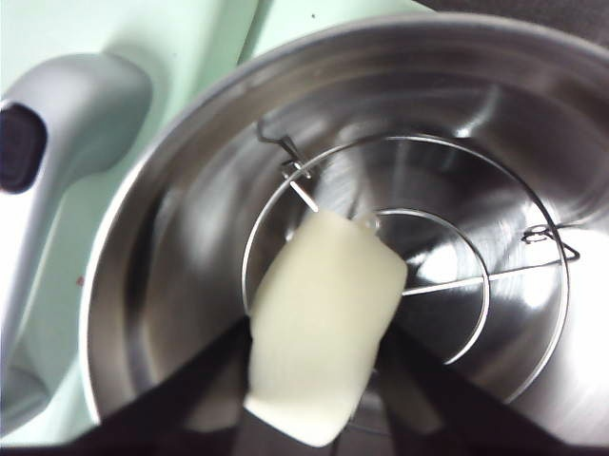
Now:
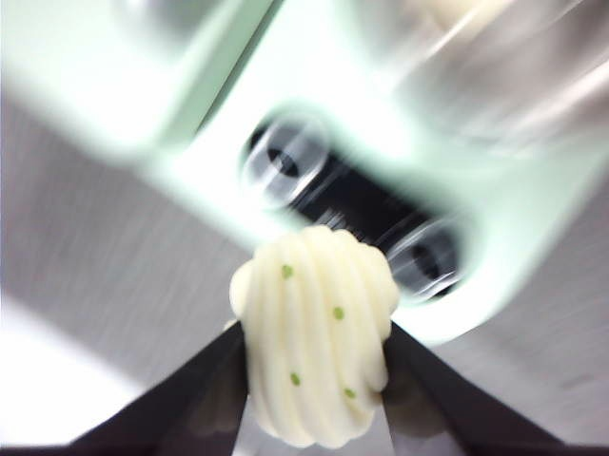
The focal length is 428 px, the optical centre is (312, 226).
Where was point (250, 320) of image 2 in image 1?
moved
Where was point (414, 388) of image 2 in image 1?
on the gripper
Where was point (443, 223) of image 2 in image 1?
out of view
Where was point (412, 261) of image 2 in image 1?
out of view
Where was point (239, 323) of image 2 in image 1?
on the gripper
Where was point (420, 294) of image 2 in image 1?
out of view
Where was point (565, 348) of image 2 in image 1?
out of view
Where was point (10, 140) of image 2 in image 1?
out of view
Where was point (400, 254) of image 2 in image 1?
out of view
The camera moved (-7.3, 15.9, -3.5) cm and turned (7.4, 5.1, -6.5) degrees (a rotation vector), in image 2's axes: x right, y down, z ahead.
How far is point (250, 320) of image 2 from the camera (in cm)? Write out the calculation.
In image 1: it moved, so can't triangulate
Depth by eye ≈ 11.1 cm
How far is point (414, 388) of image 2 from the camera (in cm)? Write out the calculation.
In image 1: it moves with the camera, so can't triangulate
Depth by eye ≈ 8.6 cm
